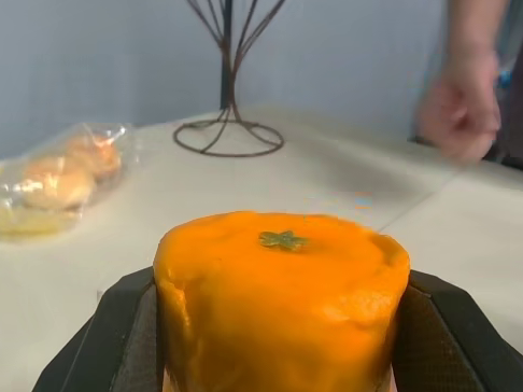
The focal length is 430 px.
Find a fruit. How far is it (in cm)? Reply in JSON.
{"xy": [280, 361], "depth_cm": 7.0}
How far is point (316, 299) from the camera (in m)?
0.07
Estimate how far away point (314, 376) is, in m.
0.07
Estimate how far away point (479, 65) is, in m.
0.40
